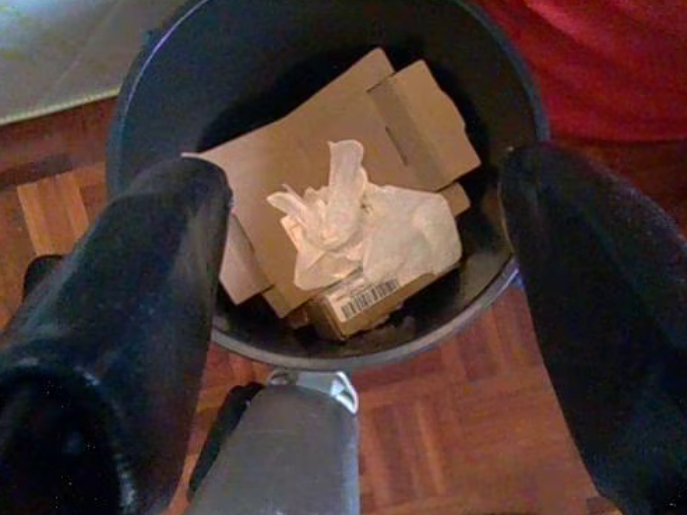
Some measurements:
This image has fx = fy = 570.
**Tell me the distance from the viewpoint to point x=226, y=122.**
Estimated at 49 centimeters.

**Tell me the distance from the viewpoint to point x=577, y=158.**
Estimated at 8 centimeters.

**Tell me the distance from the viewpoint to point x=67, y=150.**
Estimated at 70 centimeters.

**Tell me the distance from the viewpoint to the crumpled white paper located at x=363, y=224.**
Estimated at 47 centimeters.

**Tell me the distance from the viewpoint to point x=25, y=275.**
Estimated at 70 centimeters.

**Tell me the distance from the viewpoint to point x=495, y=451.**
Estimated at 68 centimeters.

